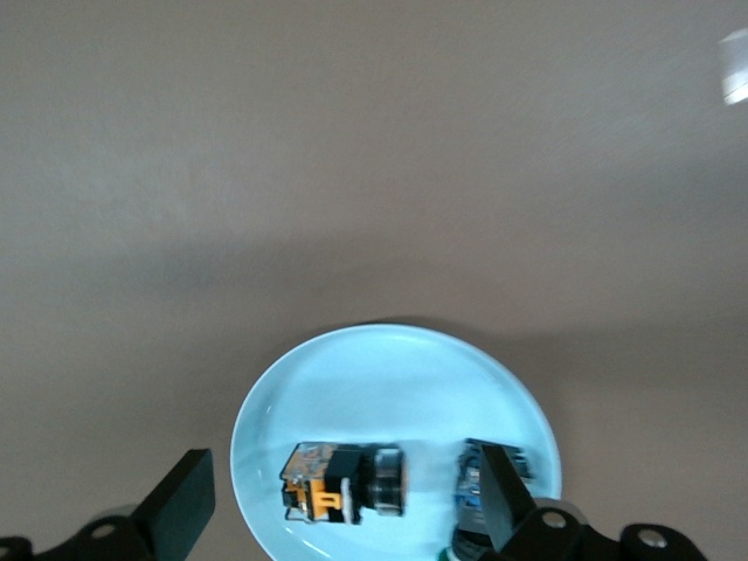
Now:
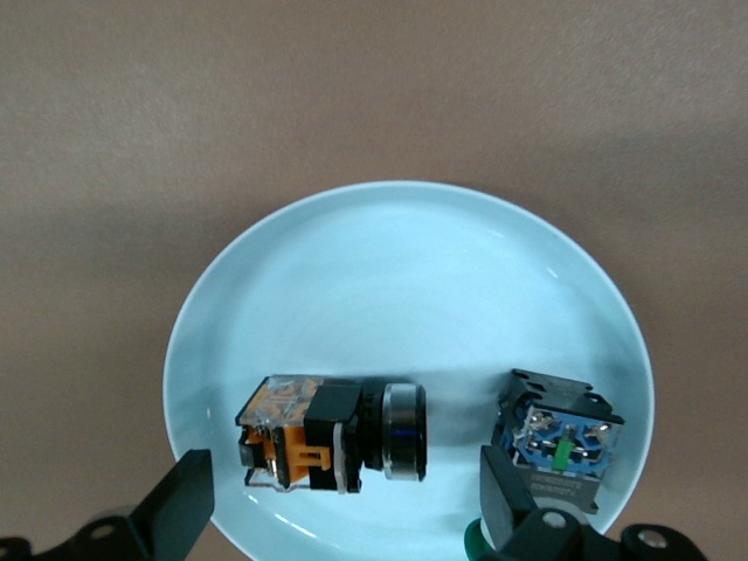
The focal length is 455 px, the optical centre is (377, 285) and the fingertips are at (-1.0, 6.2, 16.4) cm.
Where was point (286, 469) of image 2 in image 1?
[312, 508]
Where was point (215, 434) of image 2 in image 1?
[263, 483]
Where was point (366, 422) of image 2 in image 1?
[364, 477]
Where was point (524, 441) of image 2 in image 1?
[468, 490]
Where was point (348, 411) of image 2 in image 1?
[353, 469]
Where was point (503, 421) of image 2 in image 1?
[460, 474]
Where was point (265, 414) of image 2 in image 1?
[298, 471]
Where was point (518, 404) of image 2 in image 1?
[466, 464]
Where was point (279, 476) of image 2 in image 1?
[308, 513]
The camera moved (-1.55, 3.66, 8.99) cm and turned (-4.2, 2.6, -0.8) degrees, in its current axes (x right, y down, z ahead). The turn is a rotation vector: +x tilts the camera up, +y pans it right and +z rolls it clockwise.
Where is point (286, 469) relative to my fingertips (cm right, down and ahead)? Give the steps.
In image 1: (312, 508)
Lens distortion: small
Corrected for the turn = (312, 508) rotated by (4.2, -2.6, 0.8) degrees = (290, 468)
Disparity in x = 290 − 286 = 4 px, too small to triangulate
Estimated depth ≈ 15.8 cm
Right of the camera = (x − centre x) × depth ÷ focal length = (286 − 377) × 15.8 ÷ 455 = -3.2 cm
Down from the camera = (y − centre y) × depth ÷ focal length = (469 − 285) × 15.8 ÷ 455 = 6.4 cm
From the fingertips = (right, down, depth) − fingertips = (-3.2, 6.4, 15.8) − (-1.0, 6.2, 16.4) = (-2.2, 0.2, -0.6) cm
Is that point where the fingertips would close? maybe
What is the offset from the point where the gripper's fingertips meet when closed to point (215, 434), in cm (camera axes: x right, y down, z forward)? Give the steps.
In image 1: (263, 483)
Lens distortion: small
Corrected for the turn = (263, 483) rotated by (4.2, -2.6, 0.8) degrees = (242, 445)
Disparity in x = 242 − 215 = 27 px
Pixels from centre = 242 − 377 = -135 px
Depth = (focal length × move right − pixels from centre × move ahead) ÷ disparity = (455 × (-1.55) − (-135) × 8.99) ÷ 27 = (-705.25 − (-1213.65)) ÷ 27 = 508.4 ÷ 27 = 18.8 cm
Right of the camera = (x − centre x) × depth ÷ focal length = (215 − 377) × 18.8 ÷ 455 = -6.7 cm
Down from the camera = (y − centre y) × depth ÷ focal length = (434 − 285) × 18.8 ÷ 455 = 6.2 cm
From the fingertips = (right, down, depth) − fingertips = (-6.7, 6.2, 18.8) − (-1.0, 6.2, 16.4) = (-5.7, 0.0, 2.4) cm
Is that point where the fingertips would close? no
